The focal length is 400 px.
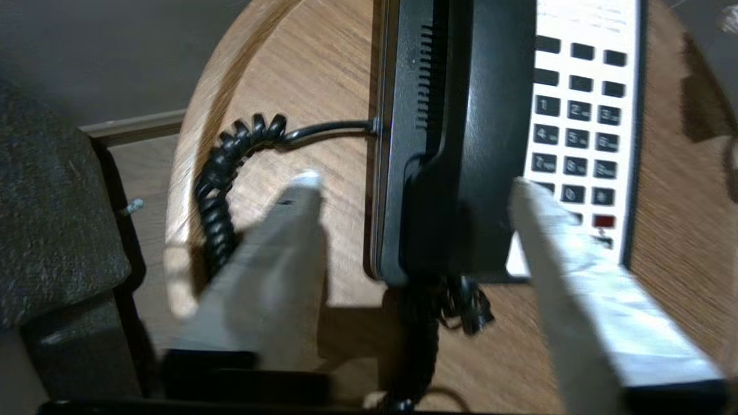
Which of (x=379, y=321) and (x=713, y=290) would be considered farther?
(x=713, y=290)

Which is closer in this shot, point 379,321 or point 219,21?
point 379,321

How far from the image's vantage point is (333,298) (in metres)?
0.229

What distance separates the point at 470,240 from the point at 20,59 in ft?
1.758

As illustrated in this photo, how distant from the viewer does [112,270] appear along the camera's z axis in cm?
57.0

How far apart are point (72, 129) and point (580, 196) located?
26.12 inches

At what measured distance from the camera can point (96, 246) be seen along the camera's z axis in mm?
535

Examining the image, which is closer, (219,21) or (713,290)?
(713,290)

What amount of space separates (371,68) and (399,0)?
54 millimetres

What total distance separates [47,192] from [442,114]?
0.461 m

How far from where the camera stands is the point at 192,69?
0.589 metres

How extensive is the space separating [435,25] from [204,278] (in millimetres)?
174

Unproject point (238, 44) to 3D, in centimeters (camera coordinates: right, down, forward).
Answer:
(-7.5, -9.3, 23.4)

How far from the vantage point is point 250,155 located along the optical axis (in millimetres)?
226

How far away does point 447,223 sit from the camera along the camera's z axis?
0.185 m

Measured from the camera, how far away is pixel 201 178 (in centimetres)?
21.3

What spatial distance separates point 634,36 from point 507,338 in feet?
0.658

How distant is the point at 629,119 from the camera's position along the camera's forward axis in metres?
0.236

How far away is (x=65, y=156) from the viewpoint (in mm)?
537

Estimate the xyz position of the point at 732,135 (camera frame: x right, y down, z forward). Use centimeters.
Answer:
(29.1, -5.7, 31.2)

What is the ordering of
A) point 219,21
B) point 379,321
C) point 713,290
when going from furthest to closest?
point 219,21, point 713,290, point 379,321

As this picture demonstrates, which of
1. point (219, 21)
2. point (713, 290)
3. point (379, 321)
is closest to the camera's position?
point (379, 321)

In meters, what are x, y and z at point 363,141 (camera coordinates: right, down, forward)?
(-0.003, -0.039, 0.243)
